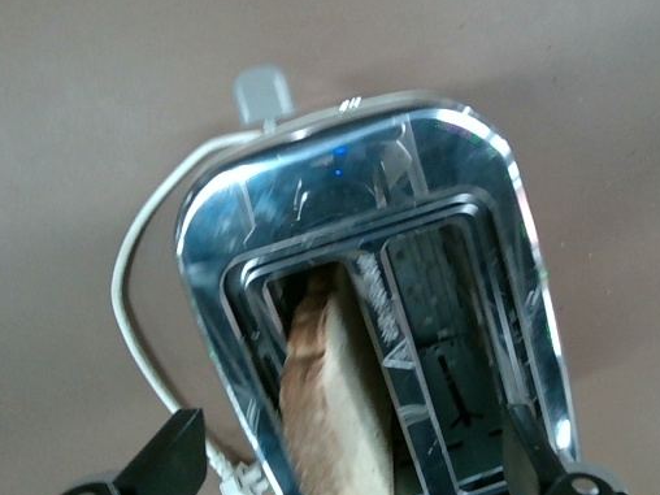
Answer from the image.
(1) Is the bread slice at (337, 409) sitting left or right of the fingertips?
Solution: Left.
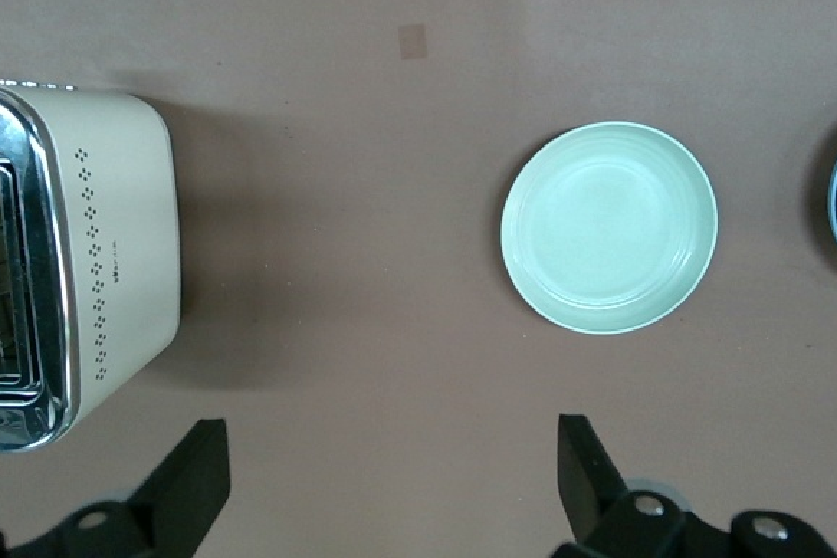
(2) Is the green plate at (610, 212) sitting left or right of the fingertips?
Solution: Right.
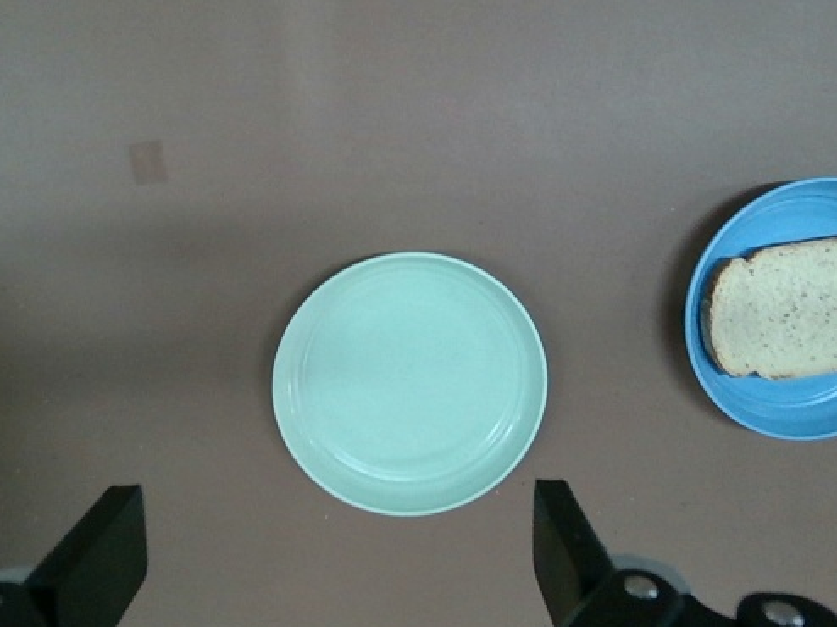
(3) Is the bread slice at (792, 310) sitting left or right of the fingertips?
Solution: Right.
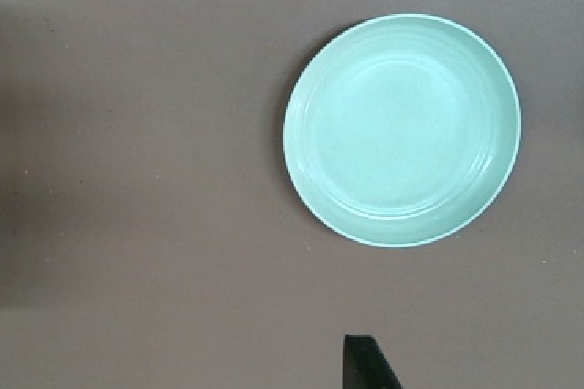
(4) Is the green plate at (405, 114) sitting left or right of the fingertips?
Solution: Right.
